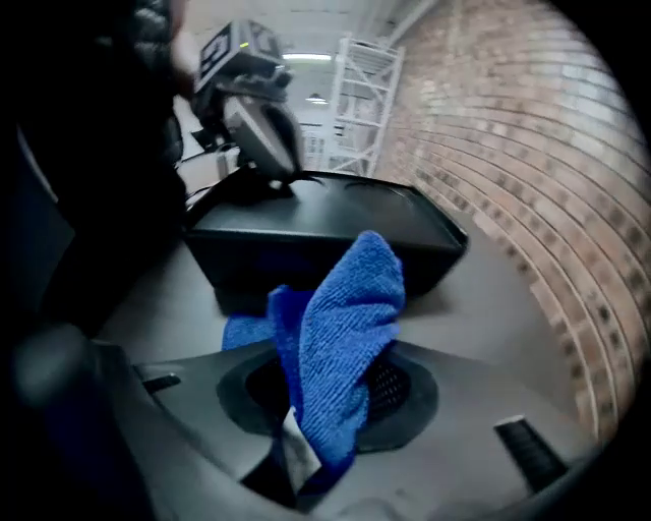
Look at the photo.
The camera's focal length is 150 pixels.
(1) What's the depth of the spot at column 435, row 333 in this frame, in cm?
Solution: 13.3 cm
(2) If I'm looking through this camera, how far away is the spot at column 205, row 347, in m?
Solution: 0.100 m
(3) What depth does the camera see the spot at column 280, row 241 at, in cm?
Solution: 10.1 cm
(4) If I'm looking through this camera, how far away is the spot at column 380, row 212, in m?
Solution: 0.140 m
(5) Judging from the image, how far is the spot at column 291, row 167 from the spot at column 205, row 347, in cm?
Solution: 18.2 cm
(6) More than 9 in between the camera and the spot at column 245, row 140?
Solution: no
